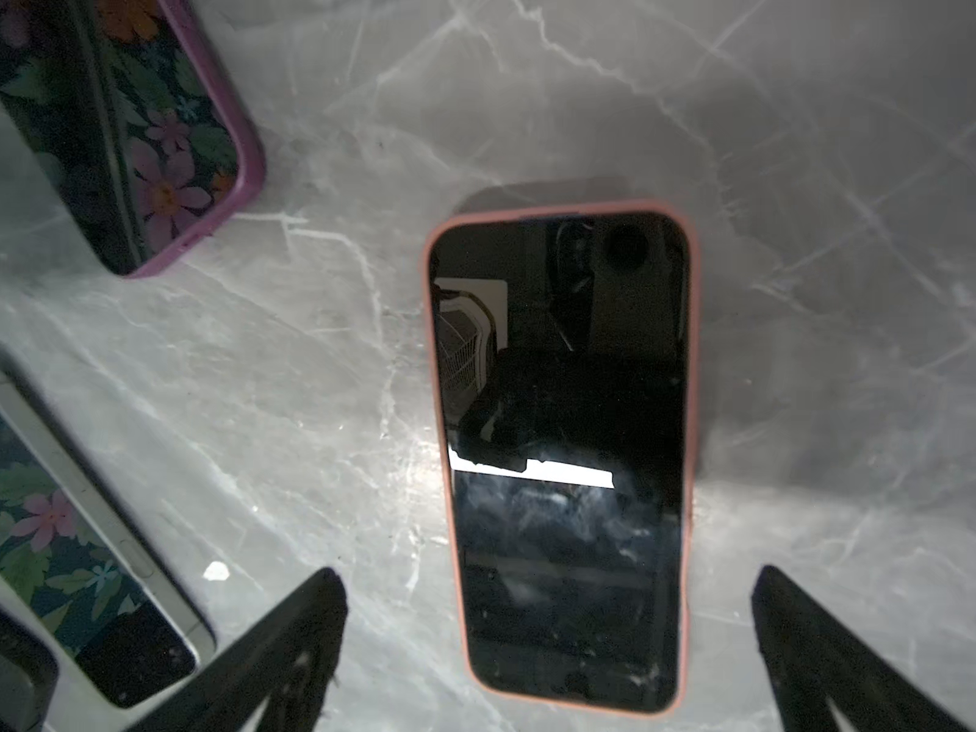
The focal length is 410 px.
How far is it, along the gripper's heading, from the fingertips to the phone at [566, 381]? 0.036 meters
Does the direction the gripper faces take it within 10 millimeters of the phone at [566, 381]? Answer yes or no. No
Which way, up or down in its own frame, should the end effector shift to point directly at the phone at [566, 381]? Up
